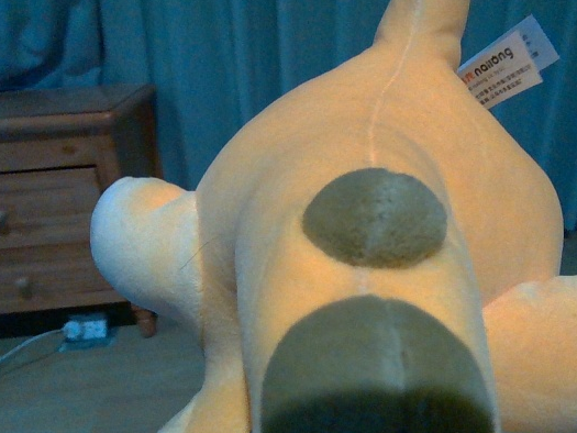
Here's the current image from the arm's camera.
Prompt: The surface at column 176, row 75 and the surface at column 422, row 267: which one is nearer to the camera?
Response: the surface at column 422, row 267

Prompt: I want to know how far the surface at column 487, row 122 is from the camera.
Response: ~13.7 centimeters

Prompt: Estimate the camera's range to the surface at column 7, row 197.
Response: ~82.1 centimeters

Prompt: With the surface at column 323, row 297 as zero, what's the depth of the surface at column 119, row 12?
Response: ~94.3 centimeters

